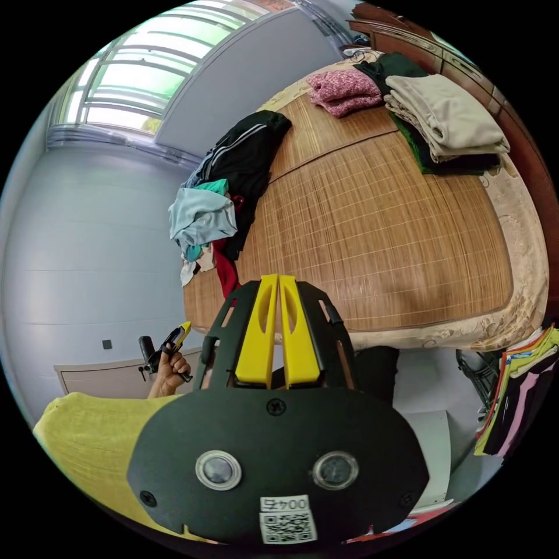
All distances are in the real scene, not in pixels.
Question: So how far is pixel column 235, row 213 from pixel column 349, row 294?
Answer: Approx. 75.9 cm.

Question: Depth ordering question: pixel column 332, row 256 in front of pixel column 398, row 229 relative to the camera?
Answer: No.

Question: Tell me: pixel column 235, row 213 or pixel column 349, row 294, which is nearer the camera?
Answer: Pixel column 349, row 294.

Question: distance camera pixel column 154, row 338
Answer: Approx. 176.7 cm.

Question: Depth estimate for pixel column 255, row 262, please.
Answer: Approx. 92.3 cm.

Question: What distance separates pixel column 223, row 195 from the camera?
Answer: Approx. 81.8 cm.

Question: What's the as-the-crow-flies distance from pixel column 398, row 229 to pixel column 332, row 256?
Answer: Approx. 27.7 cm.

